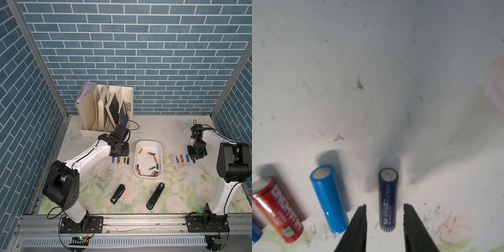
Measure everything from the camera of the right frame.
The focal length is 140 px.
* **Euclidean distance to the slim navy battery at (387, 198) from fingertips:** 0.009m
